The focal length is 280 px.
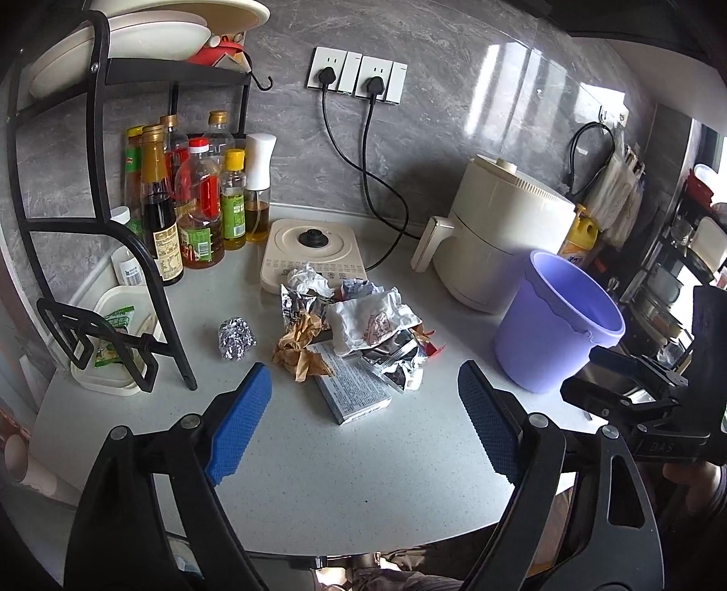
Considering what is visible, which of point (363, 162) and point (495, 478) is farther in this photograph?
point (363, 162)

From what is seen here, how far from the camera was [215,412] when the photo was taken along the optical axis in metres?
0.074

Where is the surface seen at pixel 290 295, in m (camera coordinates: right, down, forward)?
(-0.095, 0.005, 0.360)

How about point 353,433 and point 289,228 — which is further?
point 289,228

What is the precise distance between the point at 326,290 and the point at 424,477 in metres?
0.273

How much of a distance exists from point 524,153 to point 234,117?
0.630 meters

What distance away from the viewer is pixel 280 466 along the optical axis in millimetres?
227

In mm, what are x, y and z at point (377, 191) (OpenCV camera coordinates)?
(31, -211, 566)

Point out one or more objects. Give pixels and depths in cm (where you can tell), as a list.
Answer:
- cream hotplate (313, 252): 48.0 cm
- white air fryer (505, 231): 39.1 cm
- foil ball (236, 338): 29.8 cm
- grey flat box (352, 387): 29.6 cm
- purple bucket (559, 318): 27.9 cm
- black dish rack (104, 218)

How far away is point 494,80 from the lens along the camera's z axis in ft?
1.343

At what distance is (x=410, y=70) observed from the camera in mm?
401

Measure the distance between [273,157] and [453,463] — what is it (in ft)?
1.927

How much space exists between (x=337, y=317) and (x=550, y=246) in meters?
0.377

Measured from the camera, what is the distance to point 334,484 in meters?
0.224

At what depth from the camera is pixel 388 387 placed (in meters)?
0.333

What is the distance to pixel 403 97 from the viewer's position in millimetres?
438

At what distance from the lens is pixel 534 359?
330 mm
